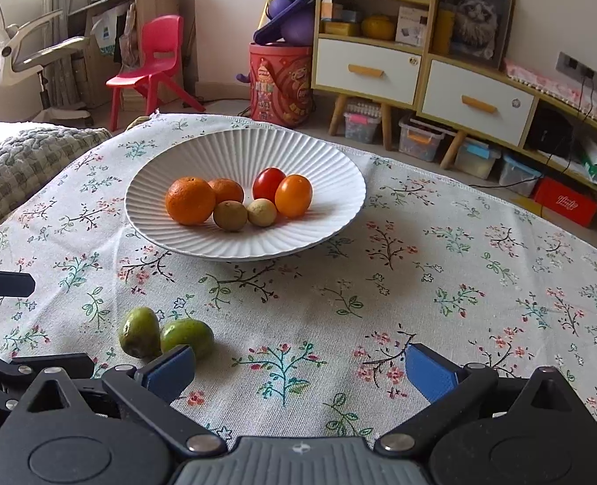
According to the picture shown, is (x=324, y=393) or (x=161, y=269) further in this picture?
(x=161, y=269)

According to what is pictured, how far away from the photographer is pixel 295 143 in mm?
342

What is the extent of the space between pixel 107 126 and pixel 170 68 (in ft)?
1.595

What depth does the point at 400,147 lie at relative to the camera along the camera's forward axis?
3.784 feet

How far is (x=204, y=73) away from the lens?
1537mm

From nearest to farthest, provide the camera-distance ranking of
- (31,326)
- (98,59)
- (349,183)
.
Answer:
(31,326) < (349,183) < (98,59)

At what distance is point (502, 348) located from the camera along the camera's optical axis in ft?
0.675

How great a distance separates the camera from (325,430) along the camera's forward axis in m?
0.160

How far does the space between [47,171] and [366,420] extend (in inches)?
19.75

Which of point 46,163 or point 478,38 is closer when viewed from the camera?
point 46,163

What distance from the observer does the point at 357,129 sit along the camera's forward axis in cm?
118.0

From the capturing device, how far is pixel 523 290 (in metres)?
0.252

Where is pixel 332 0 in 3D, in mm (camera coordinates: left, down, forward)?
(-112, -831, 892)

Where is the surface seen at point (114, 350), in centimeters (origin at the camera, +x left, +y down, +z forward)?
(12.5, 7.0, 18.9)

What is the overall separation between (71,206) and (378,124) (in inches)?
43.12

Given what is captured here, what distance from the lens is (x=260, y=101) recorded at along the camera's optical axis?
121.6 centimetres

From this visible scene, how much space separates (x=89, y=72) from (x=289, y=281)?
2.054 metres
